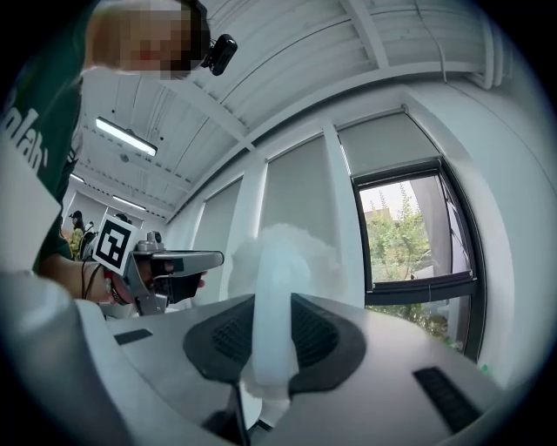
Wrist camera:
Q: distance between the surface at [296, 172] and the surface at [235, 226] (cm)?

Around 80.3 cm

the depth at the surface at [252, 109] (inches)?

Around 48.9 in

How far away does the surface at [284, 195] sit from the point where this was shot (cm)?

Around 122.2 cm

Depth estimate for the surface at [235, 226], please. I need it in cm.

Around 126.0 cm

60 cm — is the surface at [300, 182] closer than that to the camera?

No

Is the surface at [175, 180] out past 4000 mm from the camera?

No

